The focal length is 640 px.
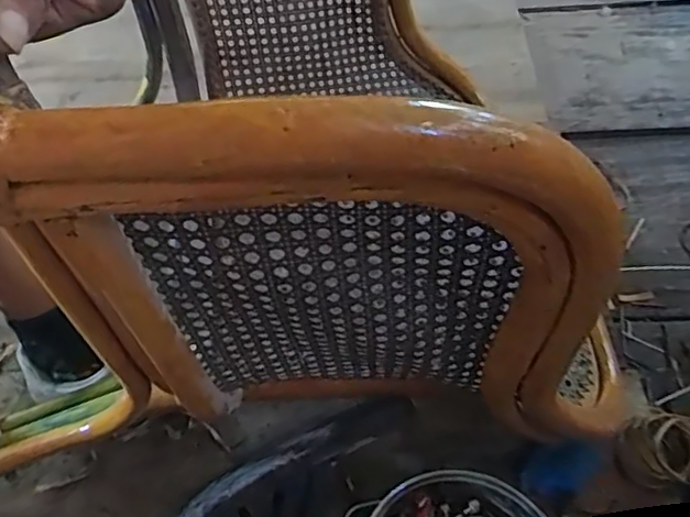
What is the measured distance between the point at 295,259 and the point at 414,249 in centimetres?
6.7

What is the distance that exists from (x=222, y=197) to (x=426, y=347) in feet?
0.745

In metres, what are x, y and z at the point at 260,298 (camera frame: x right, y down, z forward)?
(-0.050, 0.024, 0.377)

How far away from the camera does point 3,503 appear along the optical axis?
0.632 metres

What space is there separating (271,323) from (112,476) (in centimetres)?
35.1

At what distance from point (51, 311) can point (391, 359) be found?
0.309 meters

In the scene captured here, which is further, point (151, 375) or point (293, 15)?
point (293, 15)

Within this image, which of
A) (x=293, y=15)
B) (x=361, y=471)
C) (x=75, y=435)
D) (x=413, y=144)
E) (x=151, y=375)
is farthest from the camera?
(x=293, y=15)

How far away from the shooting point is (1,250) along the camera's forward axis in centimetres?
49.9

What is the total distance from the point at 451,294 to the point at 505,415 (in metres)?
0.309

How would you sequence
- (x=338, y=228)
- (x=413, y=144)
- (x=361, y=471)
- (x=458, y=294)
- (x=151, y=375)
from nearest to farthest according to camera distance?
(x=413, y=144) → (x=338, y=228) → (x=458, y=294) → (x=151, y=375) → (x=361, y=471)

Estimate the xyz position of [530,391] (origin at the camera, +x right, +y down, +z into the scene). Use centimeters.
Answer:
(13.2, 9.4, 46.3)

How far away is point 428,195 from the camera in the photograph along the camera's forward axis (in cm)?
28.3

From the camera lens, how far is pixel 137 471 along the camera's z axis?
2.137 feet

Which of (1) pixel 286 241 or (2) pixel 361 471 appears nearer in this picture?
(1) pixel 286 241

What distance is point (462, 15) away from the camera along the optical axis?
1.199 meters

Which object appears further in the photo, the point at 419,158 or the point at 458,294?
the point at 458,294

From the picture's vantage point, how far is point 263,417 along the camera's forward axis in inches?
27.39

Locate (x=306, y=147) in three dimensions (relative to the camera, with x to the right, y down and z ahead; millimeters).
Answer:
(-15, -43, 249)

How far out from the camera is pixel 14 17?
24.3 cm

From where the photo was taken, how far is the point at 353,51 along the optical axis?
81.3cm

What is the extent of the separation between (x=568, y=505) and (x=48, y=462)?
0.520 metres

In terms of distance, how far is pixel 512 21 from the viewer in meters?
1.138
